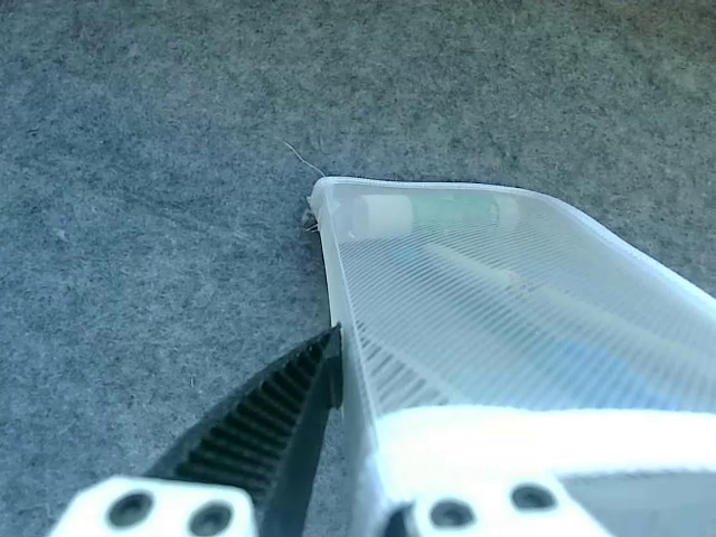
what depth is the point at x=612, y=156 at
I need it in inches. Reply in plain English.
Looking through the camera, the point at x=612, y=156 is about 11.2 in away.
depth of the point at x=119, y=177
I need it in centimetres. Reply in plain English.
From the lens, the point at x=119, y=177 is about 26.0 cm away.
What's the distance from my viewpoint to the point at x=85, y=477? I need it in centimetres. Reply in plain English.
The z-distance from the camera to the point at x=85, y=477 is 22.8 cm.
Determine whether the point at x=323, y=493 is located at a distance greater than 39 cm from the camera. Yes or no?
No
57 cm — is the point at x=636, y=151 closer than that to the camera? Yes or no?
Yes
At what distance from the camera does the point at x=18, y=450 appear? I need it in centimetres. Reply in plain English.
In this image, the depth of the point at x=18, y=450 is roughly 22.9 cm.
